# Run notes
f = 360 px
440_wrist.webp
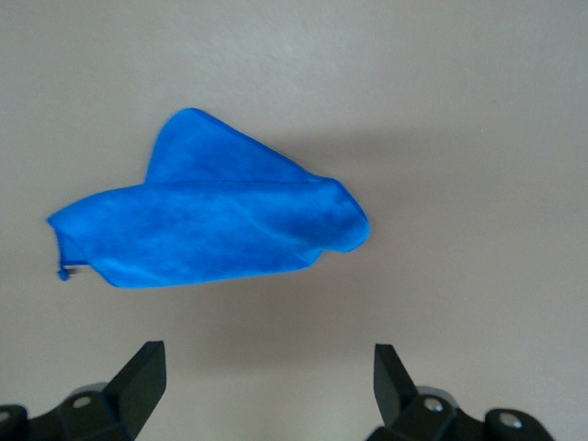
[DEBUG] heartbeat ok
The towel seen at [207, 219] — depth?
Approx. 39.9 centimetres.
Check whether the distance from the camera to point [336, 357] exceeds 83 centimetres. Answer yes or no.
No.
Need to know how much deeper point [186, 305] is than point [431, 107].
Approx. 7.6 centimetres.
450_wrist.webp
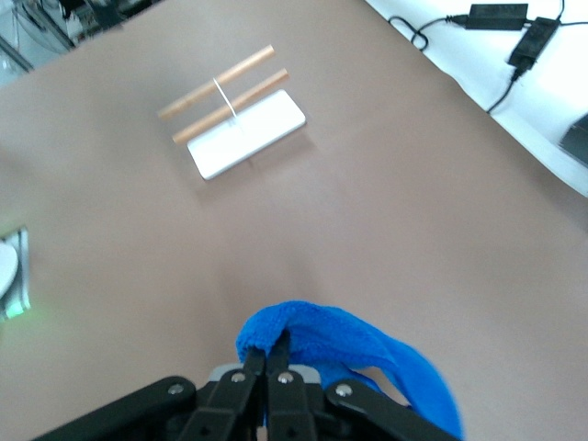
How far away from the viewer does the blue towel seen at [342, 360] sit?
Approx. 16.1 centimetres.
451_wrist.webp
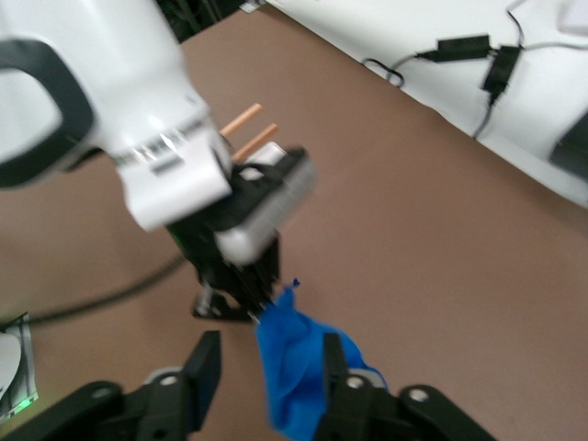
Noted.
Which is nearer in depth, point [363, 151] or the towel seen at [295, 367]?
The towel seen at [295, 367].
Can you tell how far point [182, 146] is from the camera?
Approx. 25.4 centimetres.
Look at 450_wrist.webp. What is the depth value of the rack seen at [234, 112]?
Approx. 68.6 centimetres.
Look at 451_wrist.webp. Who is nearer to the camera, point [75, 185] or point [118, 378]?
Point [118, 378].
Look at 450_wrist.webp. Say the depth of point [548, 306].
Approx. 47.8 centimetres.
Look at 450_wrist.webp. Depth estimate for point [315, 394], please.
Approx. 11.5 centimetres.
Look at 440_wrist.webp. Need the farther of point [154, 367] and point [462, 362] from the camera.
Point [462, 362].
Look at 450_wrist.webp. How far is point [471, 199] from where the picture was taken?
Approx. 56.8 centimetres.
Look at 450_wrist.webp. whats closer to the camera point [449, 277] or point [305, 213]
Point [449, 277].
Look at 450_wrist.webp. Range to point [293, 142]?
Approx. 70.1 centimetres.
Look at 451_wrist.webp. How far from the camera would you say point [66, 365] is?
Approx. 64.8 centimetres.
